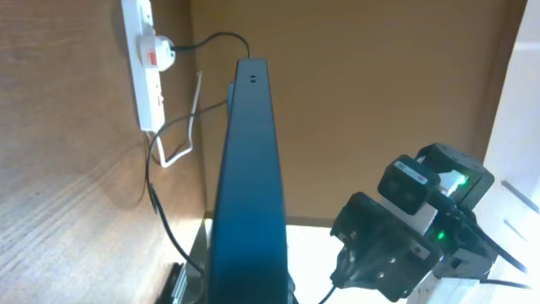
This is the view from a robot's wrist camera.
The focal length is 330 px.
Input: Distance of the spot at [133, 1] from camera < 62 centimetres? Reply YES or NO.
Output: YES
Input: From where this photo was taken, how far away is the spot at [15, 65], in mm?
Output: Maybe 285 millimetres.
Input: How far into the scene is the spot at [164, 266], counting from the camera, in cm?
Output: The depth is 67 centimetres.
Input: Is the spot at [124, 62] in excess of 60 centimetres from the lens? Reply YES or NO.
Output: NO
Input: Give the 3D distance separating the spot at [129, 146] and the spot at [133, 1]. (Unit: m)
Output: Around 0.21 metres.
